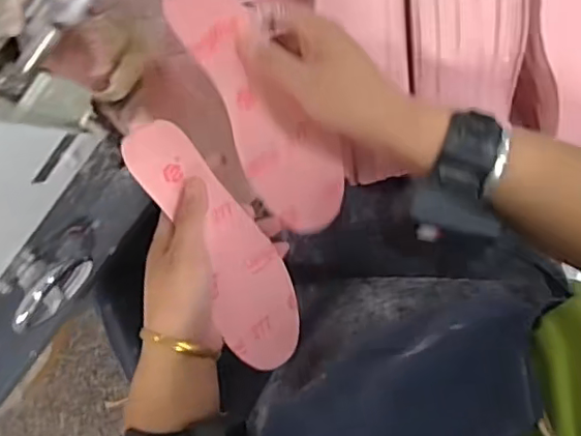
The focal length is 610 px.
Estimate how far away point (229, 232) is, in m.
0.467
